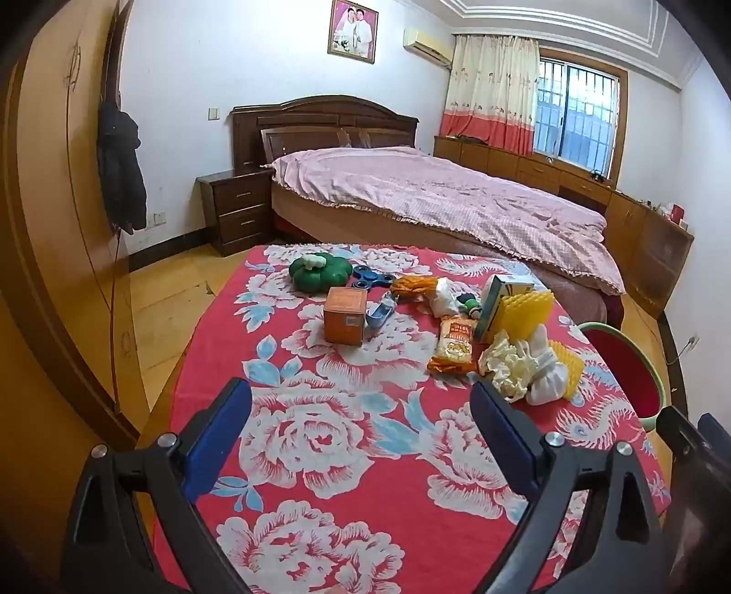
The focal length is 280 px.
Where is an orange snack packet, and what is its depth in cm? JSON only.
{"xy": [452, 357], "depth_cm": 27.7}
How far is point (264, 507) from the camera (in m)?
0.16
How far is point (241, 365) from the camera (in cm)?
27.8
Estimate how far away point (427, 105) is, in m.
2.75
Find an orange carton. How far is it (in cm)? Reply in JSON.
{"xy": [343, 314], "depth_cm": 29.5}
